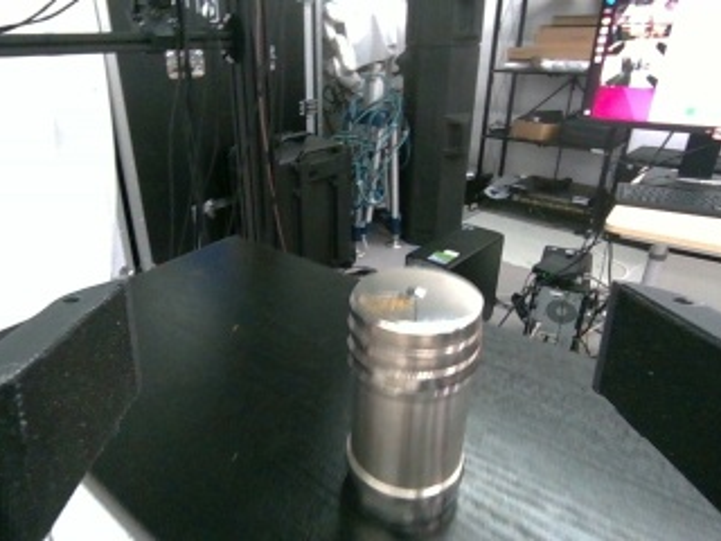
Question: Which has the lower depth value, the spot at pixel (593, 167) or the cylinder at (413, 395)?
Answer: cylinder at (413, 395)

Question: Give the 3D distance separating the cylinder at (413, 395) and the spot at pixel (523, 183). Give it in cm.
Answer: 307.0

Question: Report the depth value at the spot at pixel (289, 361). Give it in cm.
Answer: 24.9

